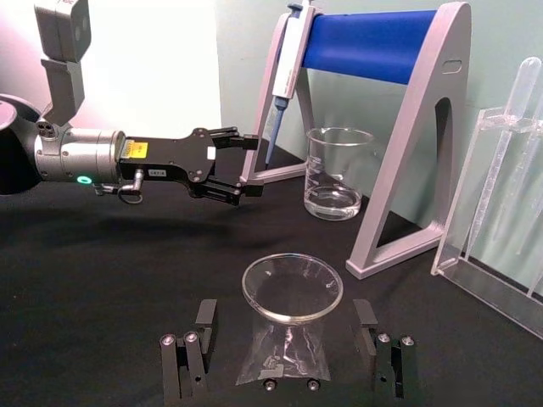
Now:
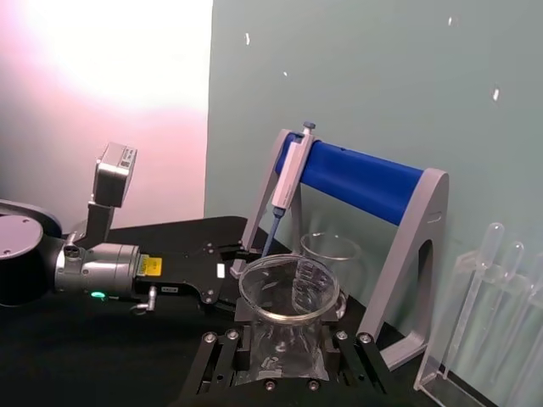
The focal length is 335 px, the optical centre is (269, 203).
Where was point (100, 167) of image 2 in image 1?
[38, 5]
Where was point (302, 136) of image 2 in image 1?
[300, 9]
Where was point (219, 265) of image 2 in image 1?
[209, 148]
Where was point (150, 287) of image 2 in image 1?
[136, 170]
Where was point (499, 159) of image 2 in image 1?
out of view
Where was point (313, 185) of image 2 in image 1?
[316, 66]
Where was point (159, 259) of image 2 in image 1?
[145, 144]
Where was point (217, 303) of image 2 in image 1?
[206, 182]
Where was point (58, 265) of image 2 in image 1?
[37, 148]
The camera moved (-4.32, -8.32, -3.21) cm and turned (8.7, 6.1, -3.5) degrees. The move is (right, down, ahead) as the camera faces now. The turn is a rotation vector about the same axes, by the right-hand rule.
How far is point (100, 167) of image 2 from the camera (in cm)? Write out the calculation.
Same point in image 1: (38, 5)
Lens distortion: small
Without the rotation = (38, 5) rotated by (-8.7, -6.1, 3.5) degrees = (14, 42)
Disparity in y = 42 - 167 = -125 px
Pixels from centre = 42 - 203 = -161 px
Depth = (focal length × move down - pixels from centre × move ahead) / disparity = (335 × (-8.32) - (-161) × (-3.21)) / (-125) = (-2787.2 - 516.81) / (-125) = -3304.01 / (-125) = 26.4 cm
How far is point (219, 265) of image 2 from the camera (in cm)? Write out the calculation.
Same point in image 1: (209, 148)
Lens distortion: small
Without the rotation = (209, 148) rotated by (-8.7, -6.1, 3.5) degrees = (174, 194)
Disparity in y = 194 - 265 = -71 px
Pixels from centre = 194 - 203 = -9 px
Depth = (focal length × move down - pixels from centre × move ahead) / disparity = (335 × (-8.32) - (-9) × (-3.21)) / (-71) = (-2787.2 - 28.89) / (-71) = -2816.09 / (-71) = 39.7 cm
